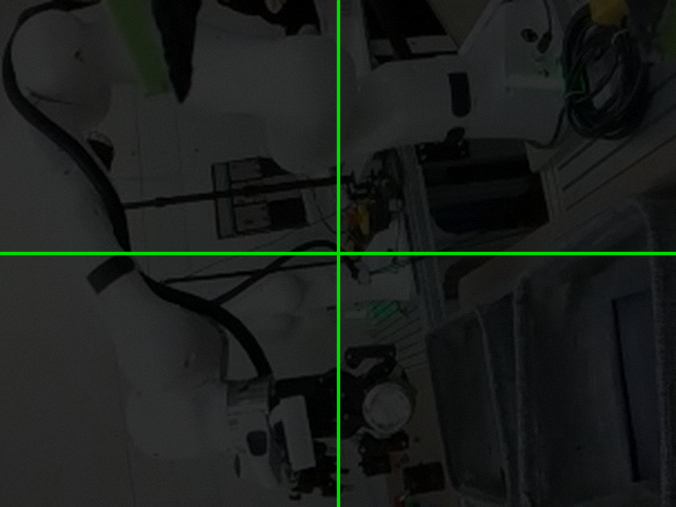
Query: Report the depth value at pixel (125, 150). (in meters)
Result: 3.42
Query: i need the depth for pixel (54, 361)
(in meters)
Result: 3.36
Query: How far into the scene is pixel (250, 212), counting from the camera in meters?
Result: 3.01
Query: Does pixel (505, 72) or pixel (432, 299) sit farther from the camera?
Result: pixel (432, 299)
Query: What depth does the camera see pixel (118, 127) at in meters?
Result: 3.43
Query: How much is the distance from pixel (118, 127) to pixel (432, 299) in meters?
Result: 1.92
